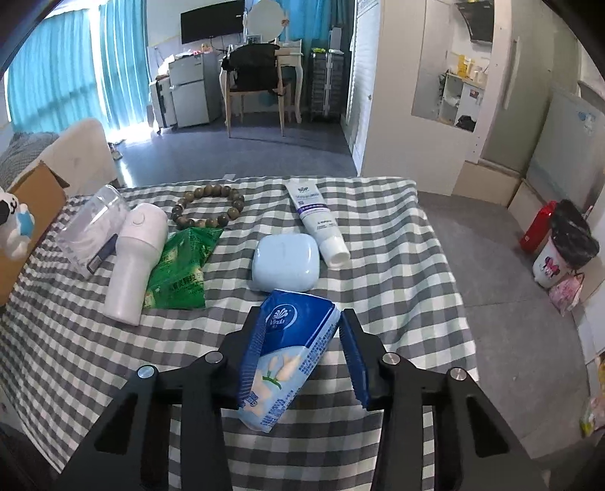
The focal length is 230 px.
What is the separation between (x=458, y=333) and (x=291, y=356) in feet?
0.360

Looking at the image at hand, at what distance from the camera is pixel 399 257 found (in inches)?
6.76

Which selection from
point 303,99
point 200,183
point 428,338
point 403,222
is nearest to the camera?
point 428,338

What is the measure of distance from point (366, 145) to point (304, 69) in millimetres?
1290

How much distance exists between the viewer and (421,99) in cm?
81.2

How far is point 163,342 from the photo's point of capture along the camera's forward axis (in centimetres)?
13.6

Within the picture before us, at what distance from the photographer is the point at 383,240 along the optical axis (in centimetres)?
19.3

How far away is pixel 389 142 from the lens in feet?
3.311

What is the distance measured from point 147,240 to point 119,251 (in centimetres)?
2.8

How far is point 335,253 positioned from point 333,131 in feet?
6.392

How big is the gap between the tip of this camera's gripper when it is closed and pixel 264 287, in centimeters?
4.4

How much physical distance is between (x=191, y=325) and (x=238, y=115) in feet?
8.436

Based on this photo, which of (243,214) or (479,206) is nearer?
(243,214)

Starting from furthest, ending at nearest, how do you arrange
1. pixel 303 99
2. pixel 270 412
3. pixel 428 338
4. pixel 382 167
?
1. pixel 303 99
2. pixel 382 167
3. pixel 428 338
4. pixel 270 412

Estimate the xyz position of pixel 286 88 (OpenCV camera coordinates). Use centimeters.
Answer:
(-12.7, -144.3, 166.0)

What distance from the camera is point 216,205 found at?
0.240m

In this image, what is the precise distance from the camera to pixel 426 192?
3.943 ft

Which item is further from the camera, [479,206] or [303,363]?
[479,206]

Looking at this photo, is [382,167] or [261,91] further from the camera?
[261,91]

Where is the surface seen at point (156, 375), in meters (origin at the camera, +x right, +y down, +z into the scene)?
(-0.050, 0.042, 0.061)

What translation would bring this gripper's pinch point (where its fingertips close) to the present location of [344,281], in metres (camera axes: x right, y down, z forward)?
(0.031, -0.016, 0.043)

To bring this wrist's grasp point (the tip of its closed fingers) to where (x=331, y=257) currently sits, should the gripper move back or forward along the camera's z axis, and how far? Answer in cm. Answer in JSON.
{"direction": "forward", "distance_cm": 4.4}

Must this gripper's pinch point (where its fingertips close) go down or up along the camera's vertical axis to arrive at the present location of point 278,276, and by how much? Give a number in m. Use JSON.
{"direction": "up", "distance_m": 0.021}

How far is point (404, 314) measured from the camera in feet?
0.474

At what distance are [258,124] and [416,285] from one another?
2.207 meters

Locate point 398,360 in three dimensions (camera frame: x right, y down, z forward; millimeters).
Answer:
(35, 39, 73)

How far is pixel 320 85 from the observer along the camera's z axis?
5.508 feet
